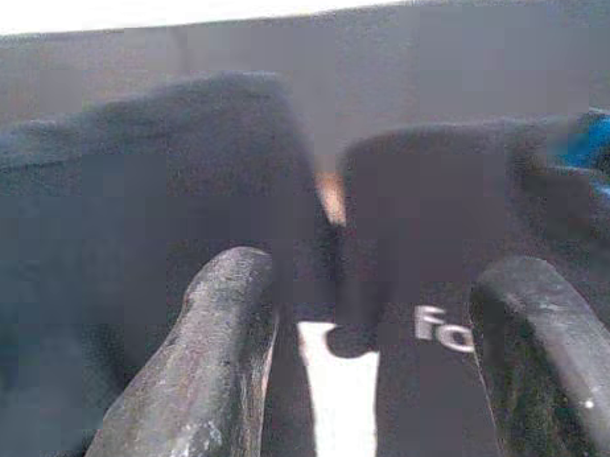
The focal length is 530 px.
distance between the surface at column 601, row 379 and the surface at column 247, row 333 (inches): 2
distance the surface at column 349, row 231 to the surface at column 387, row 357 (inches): 4
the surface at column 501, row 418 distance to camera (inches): 3
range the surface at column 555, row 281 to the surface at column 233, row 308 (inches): 2
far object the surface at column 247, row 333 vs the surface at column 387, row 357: surface at column 387, row 357
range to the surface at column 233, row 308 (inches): 3
